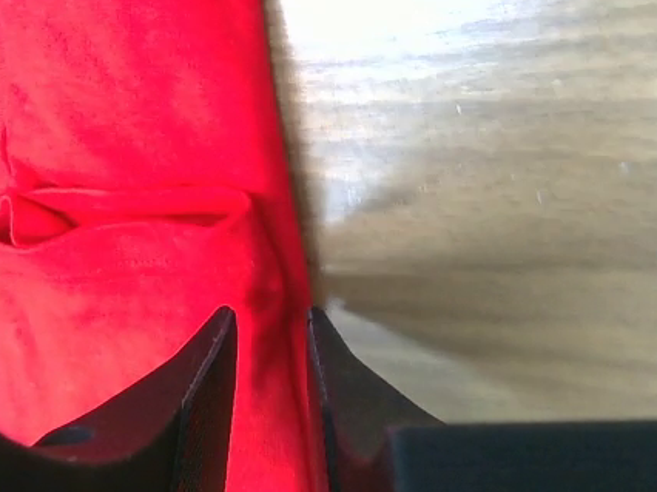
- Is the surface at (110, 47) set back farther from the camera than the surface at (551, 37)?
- Yes.
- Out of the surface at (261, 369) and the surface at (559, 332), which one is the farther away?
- The surface at (261, 369).
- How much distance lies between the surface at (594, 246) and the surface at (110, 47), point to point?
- 124 mm.
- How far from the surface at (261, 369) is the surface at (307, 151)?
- 59 mm.
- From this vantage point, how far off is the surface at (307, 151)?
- 147 mm.
